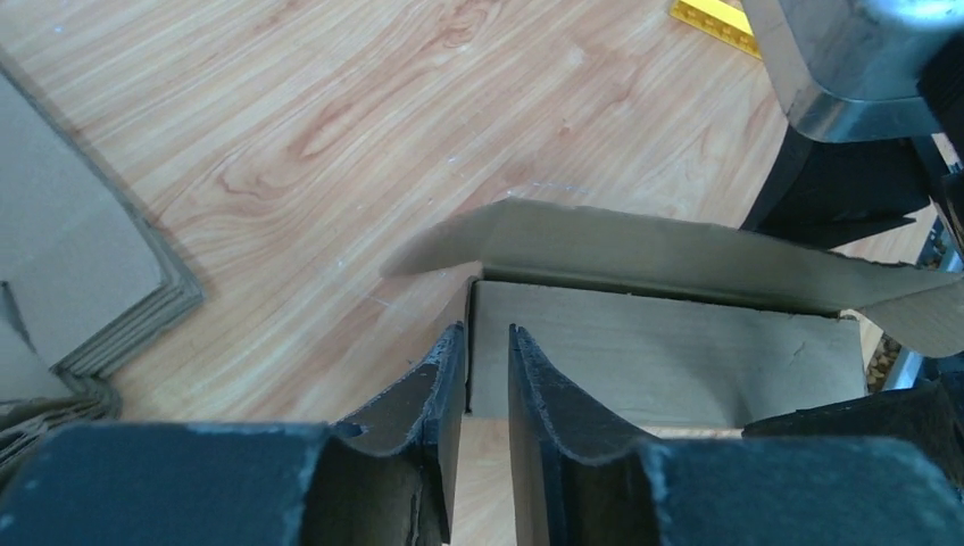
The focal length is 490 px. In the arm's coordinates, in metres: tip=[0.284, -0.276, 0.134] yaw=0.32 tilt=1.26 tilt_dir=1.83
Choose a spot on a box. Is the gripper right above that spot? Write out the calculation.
Box: at (678, 312)
Spot straight below the gripper: (442, 389)
Gap right in the picture ~ 0.083 m
Gap up in the picture ~ 0.021 m
Picture right, in the arm's axes = (cos(yaw), sin(yaw)) = (cos(0.32), sin(0.32)) = (0.949, 0.315)
Picture up, in the arm's axes = (-sin(yaw), cos(yaw)) = (-0.315, 0.949)
Move = gap right * picture right + gap up * picture up = 0.083 * (0.949, 0.315) + 0.021 * (-0.315, 0.949) = (0.072, 0.046) m
Goal = tip + move = (0.284, -0.276) + (0.072, 0.046) = (0.356, -0.230) m
Distance to move = sqrt(0.072**2 + 0.046**2) = 0.085 m
Lined up (within 0.02 m)? 0.085 >= 0.02, so no
